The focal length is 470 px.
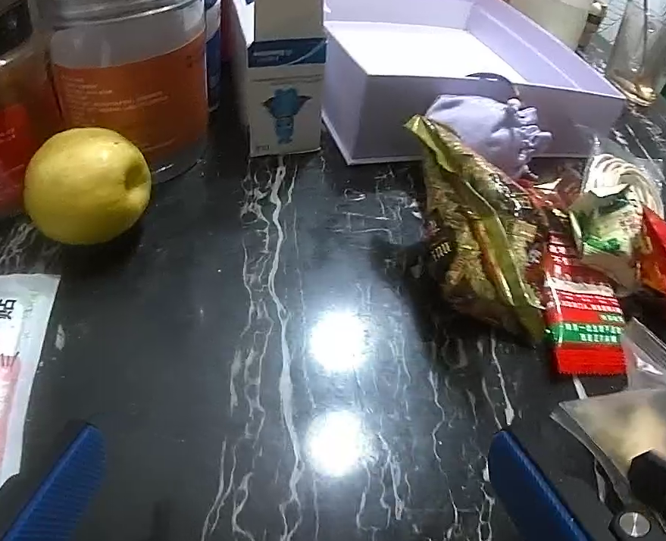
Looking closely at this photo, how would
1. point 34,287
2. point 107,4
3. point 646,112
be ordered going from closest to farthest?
1. point 107,4
2. point 34,287
3. point 646,112

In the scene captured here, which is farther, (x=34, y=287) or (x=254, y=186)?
(x=254, y=186)

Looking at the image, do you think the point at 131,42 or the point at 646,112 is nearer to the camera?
the point at 131,42

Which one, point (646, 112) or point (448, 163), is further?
point (646, 112)

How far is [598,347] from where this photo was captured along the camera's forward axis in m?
0.194

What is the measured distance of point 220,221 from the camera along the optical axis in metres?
0.220

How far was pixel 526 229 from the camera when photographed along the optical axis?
0.166 m

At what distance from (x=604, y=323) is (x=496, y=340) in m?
0.062

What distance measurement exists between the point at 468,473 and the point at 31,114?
9.67 inches

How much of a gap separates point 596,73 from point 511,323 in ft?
0.818

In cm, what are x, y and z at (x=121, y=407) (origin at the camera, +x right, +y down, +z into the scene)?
(-7.8, 5.1, 15.4)

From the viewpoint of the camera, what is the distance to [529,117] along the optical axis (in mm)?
248

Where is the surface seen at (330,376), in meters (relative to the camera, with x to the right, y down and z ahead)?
(-0.001, 0.041, 0.177)

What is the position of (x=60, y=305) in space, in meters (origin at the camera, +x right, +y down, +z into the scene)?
(-0.117, 0.014, 0.176)

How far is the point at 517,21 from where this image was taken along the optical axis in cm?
37.3

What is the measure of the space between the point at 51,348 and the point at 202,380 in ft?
0.218

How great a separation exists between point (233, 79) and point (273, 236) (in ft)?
0.409

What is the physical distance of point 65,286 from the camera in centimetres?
18.3

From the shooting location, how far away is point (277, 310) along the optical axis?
193mm

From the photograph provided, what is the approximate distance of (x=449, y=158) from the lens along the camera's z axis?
0.618 feet

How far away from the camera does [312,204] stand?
236 millimetres

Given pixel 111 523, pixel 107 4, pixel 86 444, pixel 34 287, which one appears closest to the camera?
pixel 86 444

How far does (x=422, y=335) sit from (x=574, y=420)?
0.078 meters
